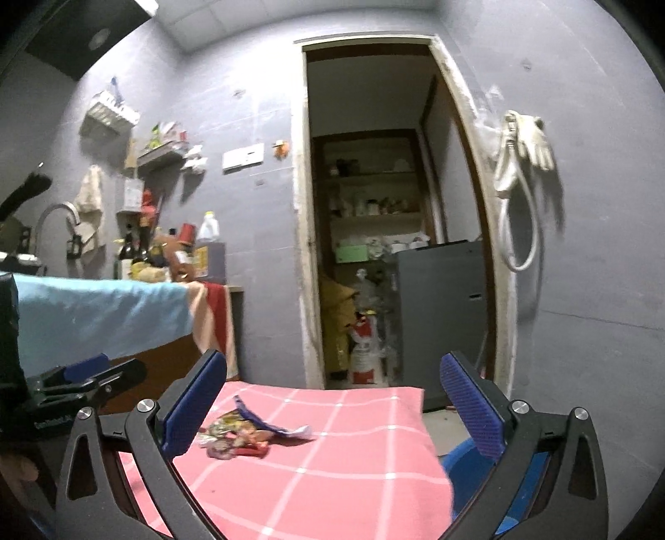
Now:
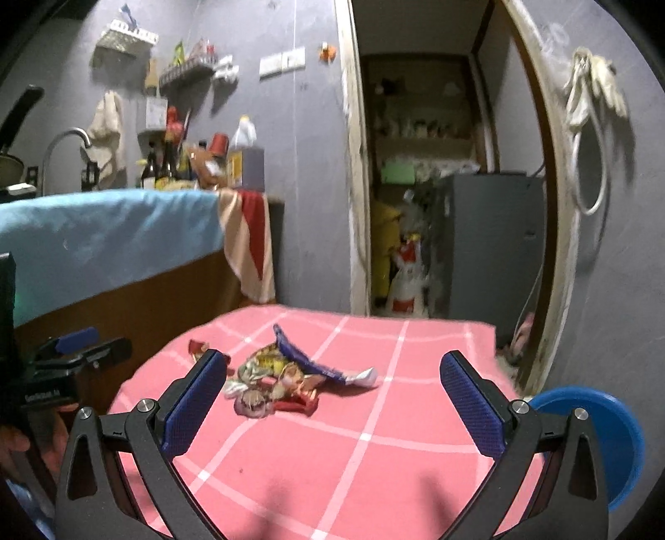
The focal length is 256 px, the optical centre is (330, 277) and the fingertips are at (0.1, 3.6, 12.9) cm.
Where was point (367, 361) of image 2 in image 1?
[308, 422]
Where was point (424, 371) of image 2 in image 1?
[356, 426]
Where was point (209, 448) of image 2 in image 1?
[189, 478]
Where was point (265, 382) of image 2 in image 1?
[229, 437]
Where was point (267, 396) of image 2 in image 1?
[231, 444]
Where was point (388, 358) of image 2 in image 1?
[326, 419]
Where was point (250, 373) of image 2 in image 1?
[218, 428]
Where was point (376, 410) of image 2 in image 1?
[313, 454]
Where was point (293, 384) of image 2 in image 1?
[248, 435]
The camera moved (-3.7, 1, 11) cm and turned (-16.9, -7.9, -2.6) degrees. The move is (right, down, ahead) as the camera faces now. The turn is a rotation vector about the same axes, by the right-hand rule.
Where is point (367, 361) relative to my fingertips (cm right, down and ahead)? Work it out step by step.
Same point in image 1: (308, 422)
Lens distortion: too large to triangulate
Depth ≈ 33.0 cm
Right of the camera ≈ 5.1 cm
Down from the camera ≈ 11.3 cm
Offset = (right, down, depth) - fingertips = (5.1, 11.3, 33.0) - (0.1, 3.6, 12.9) = (5.0, 7.7, 20.1) cm
Would closing now pinch that exact spot? no
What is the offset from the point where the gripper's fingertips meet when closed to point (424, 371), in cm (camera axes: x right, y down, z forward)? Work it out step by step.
Same point in image 1: (356, 426)
Lens distortion: too large to triangulate
Depth ≈ 28.7 cm
Right of the camera ≈ 11.7 cm
Down from the camera ≈ 11.6 cm
Offset = (right, down, depth) - fingertips = (11.7, 11.6, 28.7) - (0.1, 3.6, 12.9) = (11.6, 8.0, 15.8) cm
Would closing now pinch that exact spot? no
